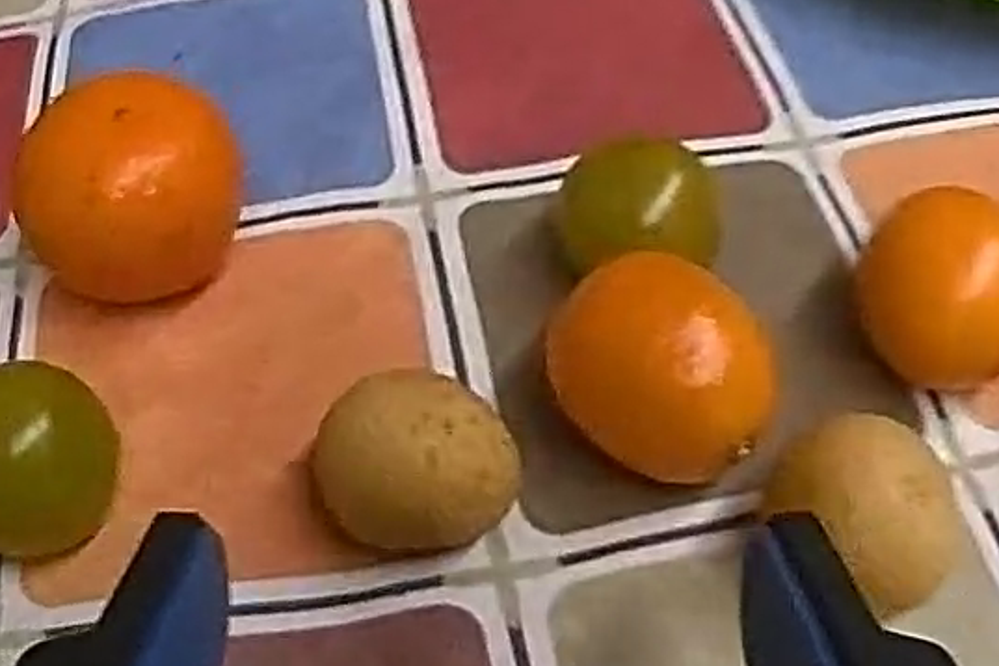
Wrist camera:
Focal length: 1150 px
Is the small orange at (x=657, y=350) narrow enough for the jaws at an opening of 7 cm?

Yes

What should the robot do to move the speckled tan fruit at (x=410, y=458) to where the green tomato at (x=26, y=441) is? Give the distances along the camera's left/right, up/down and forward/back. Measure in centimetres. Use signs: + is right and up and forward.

-5.4, +0.1, -0.1

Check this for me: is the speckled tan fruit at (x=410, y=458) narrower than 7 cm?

Yes

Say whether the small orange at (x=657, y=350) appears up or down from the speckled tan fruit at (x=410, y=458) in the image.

up

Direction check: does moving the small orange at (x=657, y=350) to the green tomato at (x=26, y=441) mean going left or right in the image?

left

